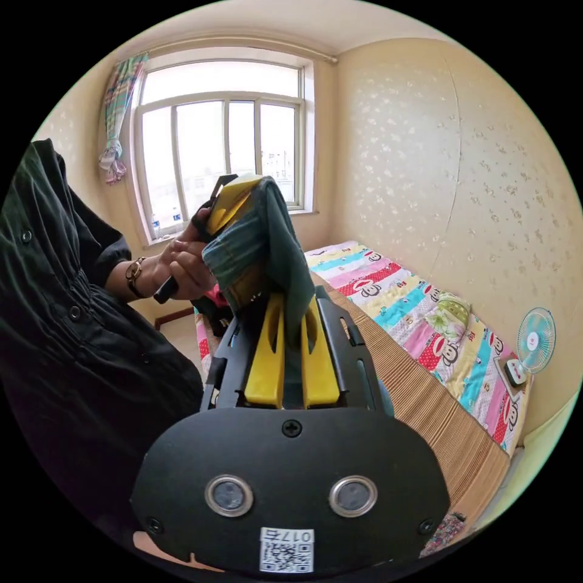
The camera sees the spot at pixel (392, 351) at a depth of 78.3 centimeters.
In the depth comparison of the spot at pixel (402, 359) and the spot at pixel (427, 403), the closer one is the spot at pixel (427, 403).
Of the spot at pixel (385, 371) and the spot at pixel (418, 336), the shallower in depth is the spot at pixel (385, 371).
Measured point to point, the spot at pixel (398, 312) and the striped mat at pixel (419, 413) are 67.0 centimeters apart.
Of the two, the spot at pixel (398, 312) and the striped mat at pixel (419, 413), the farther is the spot at pixel (398, 312).
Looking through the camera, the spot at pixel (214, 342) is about 85.5 centimeters away.
